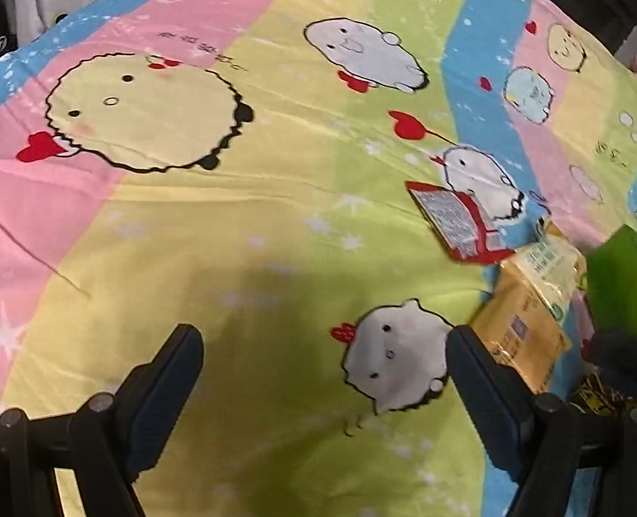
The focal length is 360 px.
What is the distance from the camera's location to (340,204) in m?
0.228

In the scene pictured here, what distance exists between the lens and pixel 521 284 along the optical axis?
210 millimetres

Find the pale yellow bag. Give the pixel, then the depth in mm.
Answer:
(552, 271), 235 mm

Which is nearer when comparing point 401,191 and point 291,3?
point 401,191

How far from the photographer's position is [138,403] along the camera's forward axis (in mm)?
73

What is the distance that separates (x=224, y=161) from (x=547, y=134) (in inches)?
20.42

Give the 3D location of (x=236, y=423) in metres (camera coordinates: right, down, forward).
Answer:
(-0.036, 0.072, 0.140)

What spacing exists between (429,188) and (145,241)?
0.204 meters

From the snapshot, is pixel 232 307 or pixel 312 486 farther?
pixel 232 307

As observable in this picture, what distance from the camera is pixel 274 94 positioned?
0.878 feet

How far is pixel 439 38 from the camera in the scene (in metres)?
0.432

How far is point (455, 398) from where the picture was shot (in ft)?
0.594

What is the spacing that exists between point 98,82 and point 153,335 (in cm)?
19.1

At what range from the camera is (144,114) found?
20.6 centimetres

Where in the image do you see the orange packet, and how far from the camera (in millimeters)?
(523,332), 184 millimeters

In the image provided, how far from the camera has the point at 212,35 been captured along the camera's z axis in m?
0.287

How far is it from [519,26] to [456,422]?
0.590 m

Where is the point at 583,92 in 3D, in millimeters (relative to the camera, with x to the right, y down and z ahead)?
(483, -294, 462)

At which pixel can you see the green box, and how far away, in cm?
(625, 285), 22.8 cm

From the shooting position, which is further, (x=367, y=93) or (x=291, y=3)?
(x=291, y=3)
